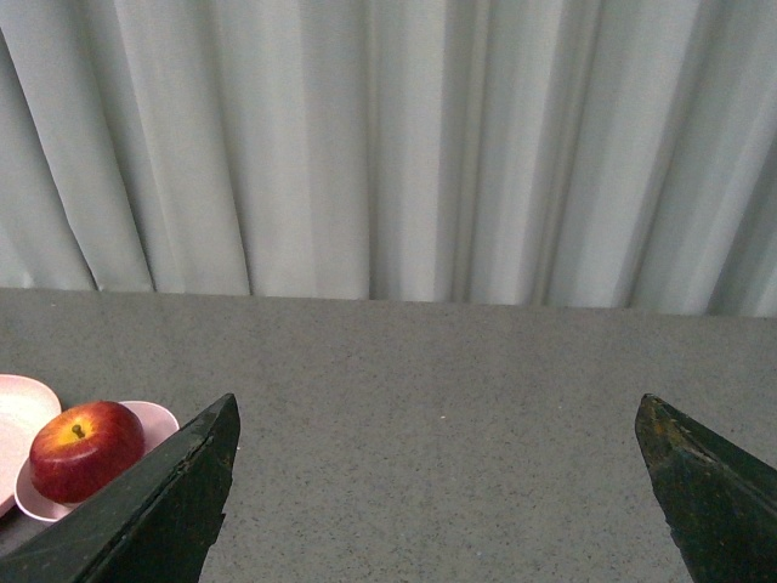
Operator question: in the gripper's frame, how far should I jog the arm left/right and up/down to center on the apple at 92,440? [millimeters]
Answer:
left: 234 mm, then down: 207 mm
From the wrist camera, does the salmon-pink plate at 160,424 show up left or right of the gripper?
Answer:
left
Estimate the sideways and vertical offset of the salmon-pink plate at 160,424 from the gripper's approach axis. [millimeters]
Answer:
left: 217 mm, then down: 250 mm
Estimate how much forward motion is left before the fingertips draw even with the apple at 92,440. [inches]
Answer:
7.3 in
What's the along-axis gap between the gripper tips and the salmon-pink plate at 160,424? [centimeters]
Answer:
24.5 cm
